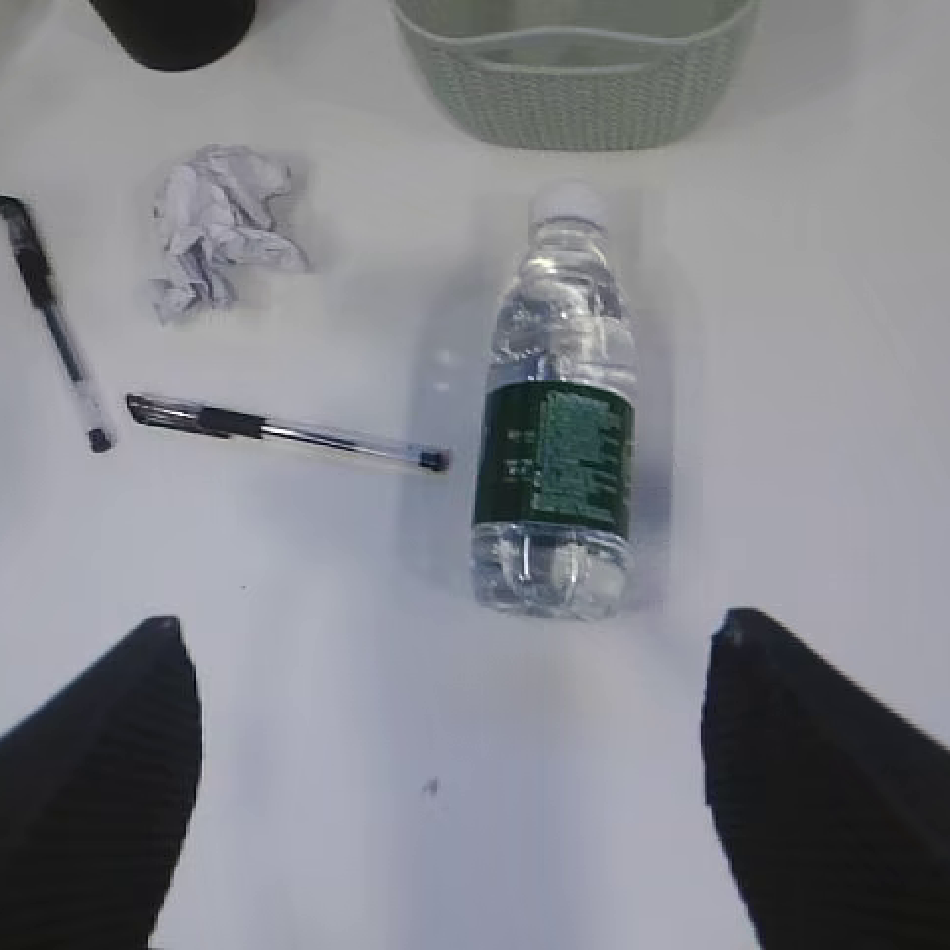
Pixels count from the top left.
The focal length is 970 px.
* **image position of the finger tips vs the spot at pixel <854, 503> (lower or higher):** Lower.
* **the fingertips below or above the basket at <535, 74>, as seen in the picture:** Below.
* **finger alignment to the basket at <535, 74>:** 4.2 cm to the right, 4.5 cm up.
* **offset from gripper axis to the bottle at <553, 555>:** 4.3 cm to the right, 11.0 cm down.
